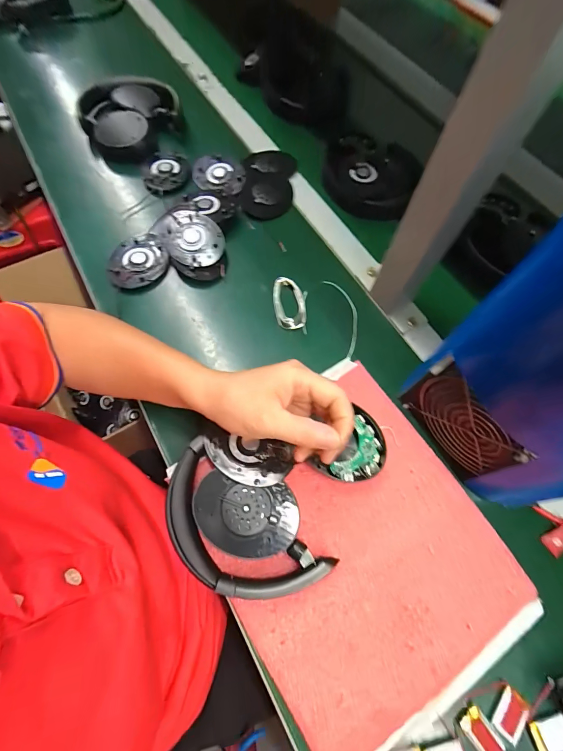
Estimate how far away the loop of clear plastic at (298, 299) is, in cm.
40.5
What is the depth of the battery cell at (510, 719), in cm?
26.4
